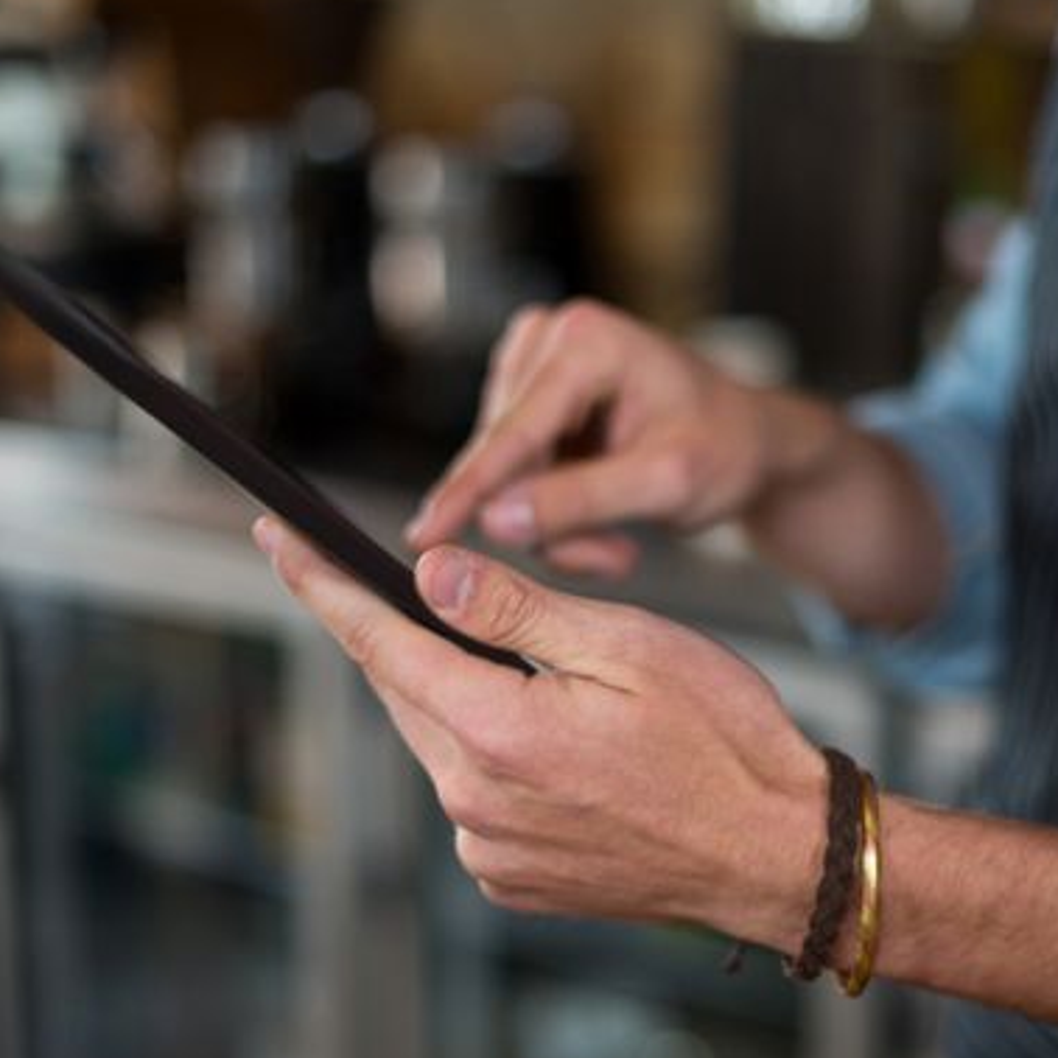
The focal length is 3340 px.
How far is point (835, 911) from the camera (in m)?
0.943
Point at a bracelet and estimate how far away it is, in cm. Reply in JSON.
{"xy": [869, 894], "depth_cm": 94.5}
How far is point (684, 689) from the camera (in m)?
0.938
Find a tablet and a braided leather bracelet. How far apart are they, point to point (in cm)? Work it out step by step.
Tablet: pixel (208, 429), depth ≈ 91.9 cm
Braided leather bracelet: pixel (832, 866), depth ≈ 93.9 cm
Offset across the image ≈ 21.1 cm
Depth offset = 93.9 - 91.9 = 2.0 cm
Distance = √(offset across the image² + depth offset²) = √(21.1² + 2.0²) = 21.2 cm
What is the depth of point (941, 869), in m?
0.955
